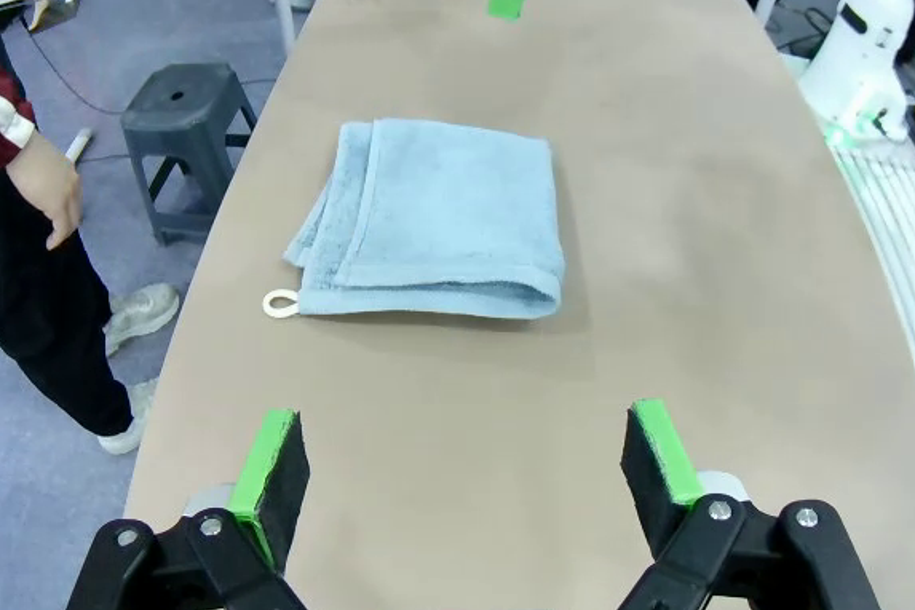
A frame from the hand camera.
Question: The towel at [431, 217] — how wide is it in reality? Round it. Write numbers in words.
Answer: Twenty centimetres

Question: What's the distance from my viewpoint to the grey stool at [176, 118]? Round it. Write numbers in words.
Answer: One hundred twenty-two centimetres

